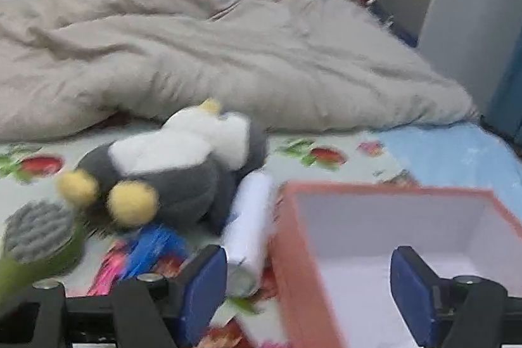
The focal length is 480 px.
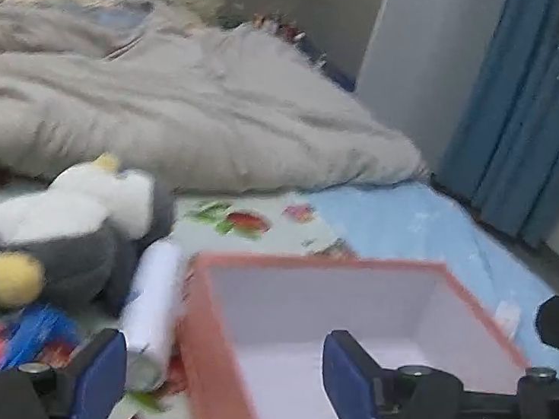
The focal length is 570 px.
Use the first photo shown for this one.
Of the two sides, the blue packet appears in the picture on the left.
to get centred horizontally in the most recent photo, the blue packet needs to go right.
